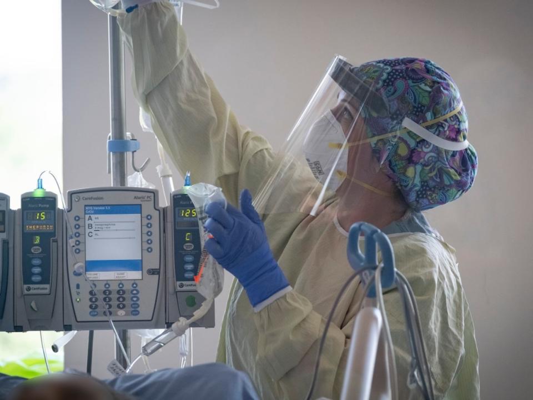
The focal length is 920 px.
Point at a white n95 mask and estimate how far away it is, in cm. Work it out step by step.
Location: (326, 152)
Edges: (322, 115), (331, 190)
Apparent span = sqrt((331 - 322)**2 + (190 - 115)**2) = 76 px
Real span ~ 11.1 cm
Depth = focal length * real span / apparent span = 920 * 11.1 / 76 = 134.4 cm
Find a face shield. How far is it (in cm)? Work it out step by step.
Location: (327, 146)
Edges: (288, 211), (375, 66)
Apparent span = sqrt((375 - 288)**2 + (211 - 66)**2) = 169 px
Real span ~ 25.2 cm
Depth = focal length * real span / apparent span = 920 * 25.2 / 169 = 137.2 cm
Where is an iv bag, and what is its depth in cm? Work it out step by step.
Location: (206, 260)
Edges: (204, 183), (210, 298)
Apparent span = sqrt((210 - 204)**2 + (298 - 183)**2) = 115 px
Real span ~ 17.1 cm
Depth = focal length * real span / apparent span = 920 * 17.1 / 115 = 136.8 cm
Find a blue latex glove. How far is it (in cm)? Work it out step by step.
Location: (244, 249)
Edges: (217, 203), (270, 295)
Apparent span = sqrt((270 - 217)**2 + (295 - 203)**2) = 106 px
Real span ~ 14.9 cm
Depth = focal length * real span / apparent span = 920 * 14.9 / 106 = 129.3 cm
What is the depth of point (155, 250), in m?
1.403
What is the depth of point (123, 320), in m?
1.389
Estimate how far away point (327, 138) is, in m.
1.350
